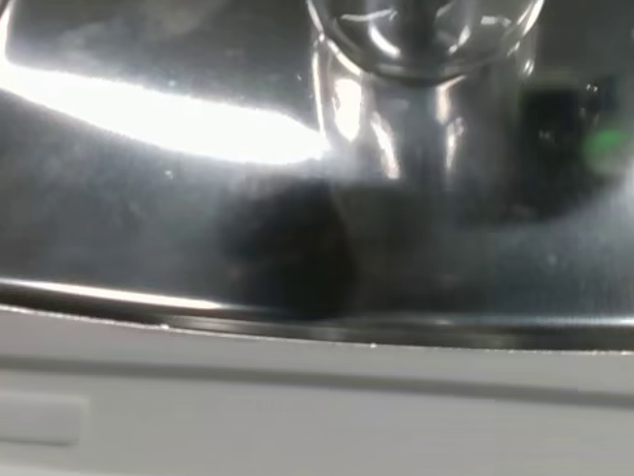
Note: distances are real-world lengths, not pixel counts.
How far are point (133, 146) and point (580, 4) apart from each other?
95 mm

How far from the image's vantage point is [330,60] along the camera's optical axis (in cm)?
16.2

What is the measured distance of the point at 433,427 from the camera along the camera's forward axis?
13.3 cm

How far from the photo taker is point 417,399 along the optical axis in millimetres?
136

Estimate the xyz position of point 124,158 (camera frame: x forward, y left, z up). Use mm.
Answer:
(154, 37, 16)

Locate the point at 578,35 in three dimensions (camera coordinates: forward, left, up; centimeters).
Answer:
(15.8, -5.3, 4.1)

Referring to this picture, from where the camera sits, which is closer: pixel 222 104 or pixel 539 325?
pixel 539 325

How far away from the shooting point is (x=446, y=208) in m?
0.142

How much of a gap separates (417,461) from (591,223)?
50mm

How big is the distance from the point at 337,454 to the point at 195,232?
4.6 centimetres

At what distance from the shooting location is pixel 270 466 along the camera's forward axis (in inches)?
5.21

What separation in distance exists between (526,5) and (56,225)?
0.340ft

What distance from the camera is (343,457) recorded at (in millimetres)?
132

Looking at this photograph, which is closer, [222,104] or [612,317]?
[612,317]

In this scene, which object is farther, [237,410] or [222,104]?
[222,104]

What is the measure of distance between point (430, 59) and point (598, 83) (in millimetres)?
33

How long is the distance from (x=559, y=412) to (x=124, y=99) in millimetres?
102

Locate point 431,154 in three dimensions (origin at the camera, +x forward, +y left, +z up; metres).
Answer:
(0.148, -0.022, 0.016)

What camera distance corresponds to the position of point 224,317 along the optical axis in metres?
0.135

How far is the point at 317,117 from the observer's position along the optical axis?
0.507ft

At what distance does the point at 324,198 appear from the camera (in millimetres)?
145
